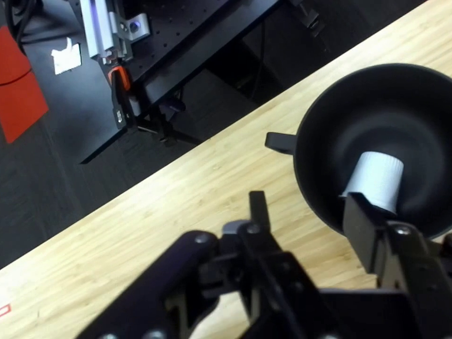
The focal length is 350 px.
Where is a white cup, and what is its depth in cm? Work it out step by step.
Position in the image: (377, 179)
Endpoints: (353, 171), (399, 186)
Size in pixels = sqrt((399 - 353)^2 + (186 - 171)^2) = 48 px
Real size ≈ 3.9 cm
Distance from the camera = focal length * real size / size in pixels = 350 * 3.9 / 48 = 28.4 cm
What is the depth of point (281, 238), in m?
0.35
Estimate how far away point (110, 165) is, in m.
1.59
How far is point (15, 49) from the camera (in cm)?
179.9
